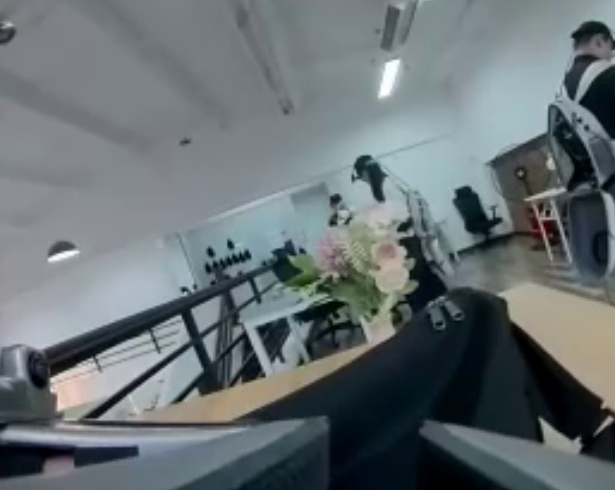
1. how far away is point x=534, y=163 from the camera in this shot
Roughly is fine.
4.0 meters.
2. Depth-wise, the bag at pixel x=422, y=366 or point x=290, y=299: which comes first?
The bag at pixel x=422, y=366.
3. how far is it the bag at pixel x=422, y=366 to point x=259, y=49
Roughly is fine.
4.4 meters.
